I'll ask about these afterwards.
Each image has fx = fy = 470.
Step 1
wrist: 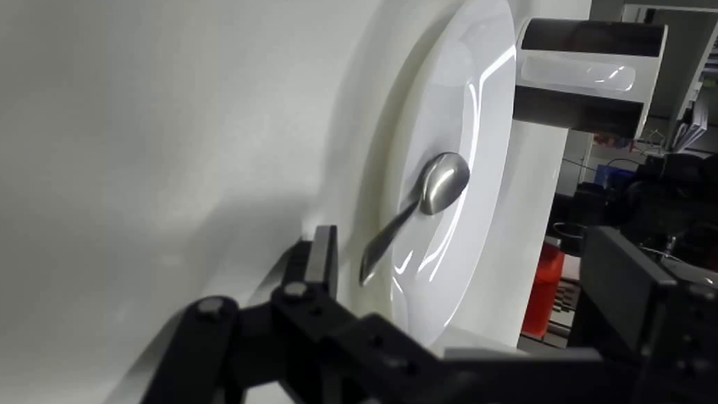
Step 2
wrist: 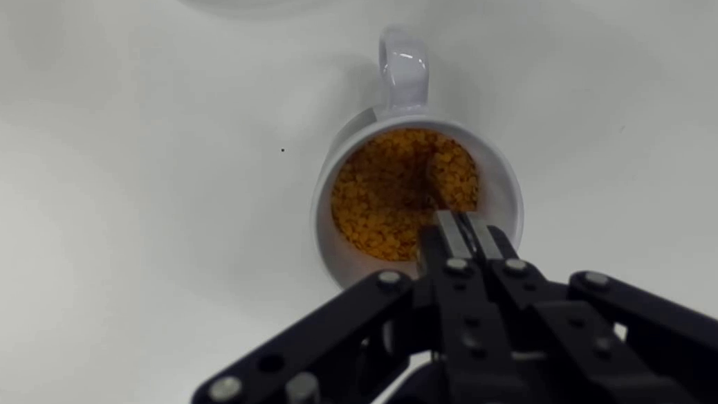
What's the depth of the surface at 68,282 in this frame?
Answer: 12.1 in.
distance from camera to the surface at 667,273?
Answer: 12.2 in.
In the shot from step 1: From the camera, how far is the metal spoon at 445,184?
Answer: 9.5 in.
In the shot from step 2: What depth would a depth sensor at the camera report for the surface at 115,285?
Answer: 12.2 in.
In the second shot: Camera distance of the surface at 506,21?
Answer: 10.6 in.
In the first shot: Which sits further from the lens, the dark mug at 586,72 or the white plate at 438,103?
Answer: The dark mug.
